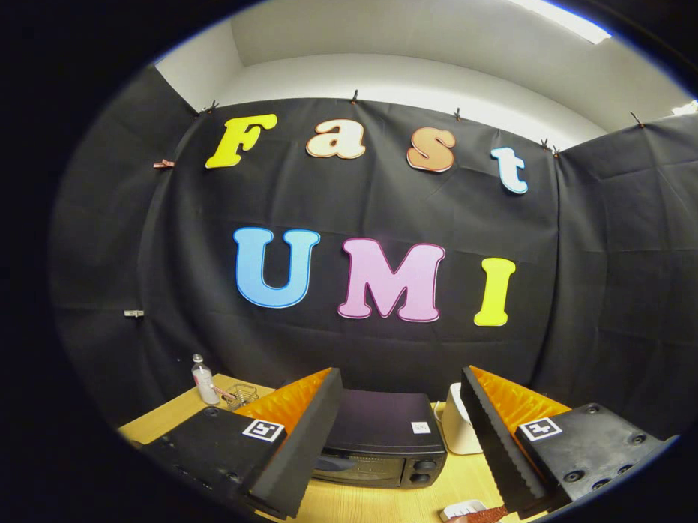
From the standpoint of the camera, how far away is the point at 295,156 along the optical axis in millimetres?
888

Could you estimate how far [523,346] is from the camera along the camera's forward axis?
0.766 meters

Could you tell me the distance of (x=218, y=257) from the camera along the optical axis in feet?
2.797

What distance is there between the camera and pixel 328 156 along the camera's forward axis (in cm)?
88.7

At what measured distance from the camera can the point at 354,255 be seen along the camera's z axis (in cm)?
82.7

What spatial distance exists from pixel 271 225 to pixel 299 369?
588 mm

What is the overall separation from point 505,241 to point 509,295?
0.821 feet

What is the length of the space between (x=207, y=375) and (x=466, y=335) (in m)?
0.881

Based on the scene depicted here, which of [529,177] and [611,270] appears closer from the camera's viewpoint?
[611,270]

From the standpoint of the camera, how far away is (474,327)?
2.564 ft

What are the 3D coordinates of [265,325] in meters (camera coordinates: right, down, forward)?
(-0.308, 0.252, 0.815)

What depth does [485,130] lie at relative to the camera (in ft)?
2.969

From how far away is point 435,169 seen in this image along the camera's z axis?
873mm

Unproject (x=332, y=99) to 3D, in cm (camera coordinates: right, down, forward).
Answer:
(-13.4, -88.5, 93.2)

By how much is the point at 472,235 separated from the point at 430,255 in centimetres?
19.9

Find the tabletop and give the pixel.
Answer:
(372, 509)

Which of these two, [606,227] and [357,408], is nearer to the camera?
[357,408]

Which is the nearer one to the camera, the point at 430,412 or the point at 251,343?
the point at 430,412

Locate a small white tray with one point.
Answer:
(460, 509)
